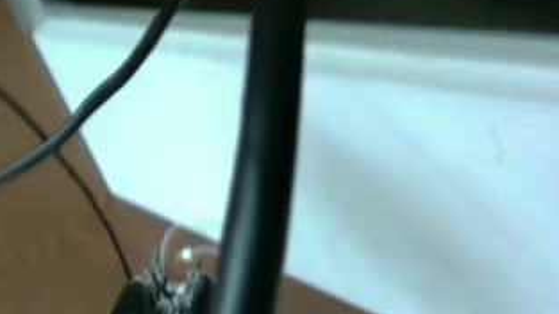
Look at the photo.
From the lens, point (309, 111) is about 60.3 cm away.
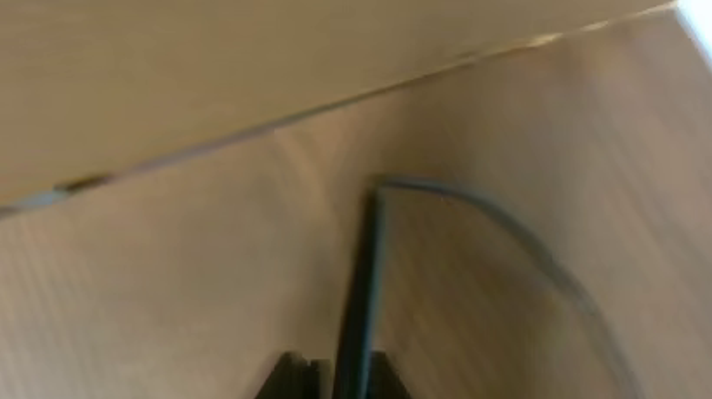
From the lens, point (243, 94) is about 25.6 cm away.
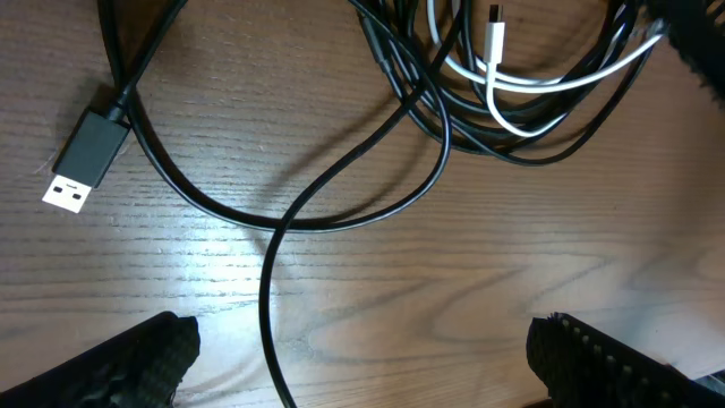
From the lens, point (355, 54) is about 16.7 cm away.
